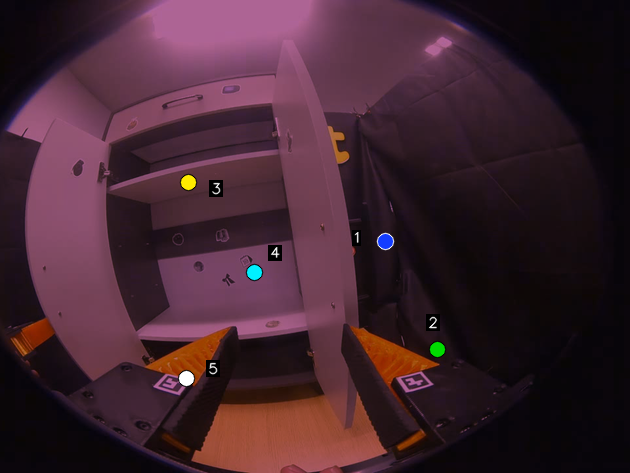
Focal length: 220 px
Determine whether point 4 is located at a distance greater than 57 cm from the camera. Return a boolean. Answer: True
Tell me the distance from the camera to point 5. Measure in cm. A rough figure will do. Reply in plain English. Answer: Around 6 cm.
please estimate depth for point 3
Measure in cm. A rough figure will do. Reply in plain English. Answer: About 49 cm.
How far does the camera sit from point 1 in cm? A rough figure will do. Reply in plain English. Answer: 105 cm.
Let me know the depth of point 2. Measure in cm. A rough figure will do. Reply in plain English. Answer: Somewhere near 77 cm.
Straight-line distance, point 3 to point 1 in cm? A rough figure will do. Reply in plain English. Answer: Best guess: 93 cm.
